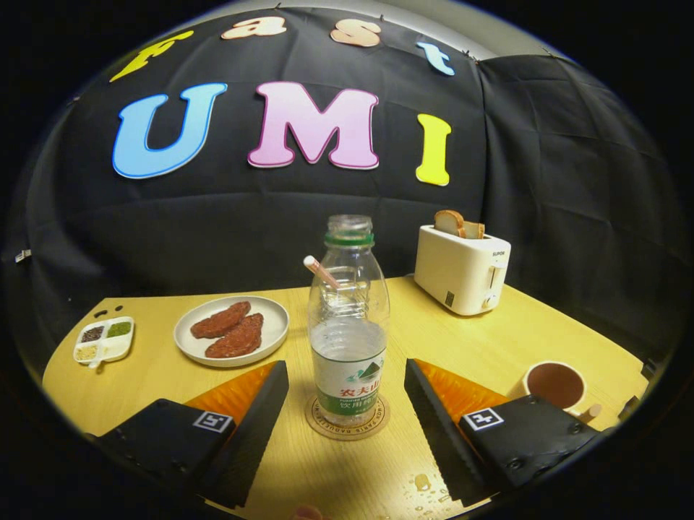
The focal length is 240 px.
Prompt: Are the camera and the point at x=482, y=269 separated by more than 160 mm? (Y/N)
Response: Y

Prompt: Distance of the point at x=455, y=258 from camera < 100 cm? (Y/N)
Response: Y

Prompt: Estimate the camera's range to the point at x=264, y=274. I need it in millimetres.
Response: 569 mm

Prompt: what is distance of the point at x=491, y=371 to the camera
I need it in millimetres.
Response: 249 mm

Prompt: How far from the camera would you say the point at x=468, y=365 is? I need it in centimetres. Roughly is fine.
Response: 27 cm

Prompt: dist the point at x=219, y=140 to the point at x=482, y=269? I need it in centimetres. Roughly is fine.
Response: 65 cm

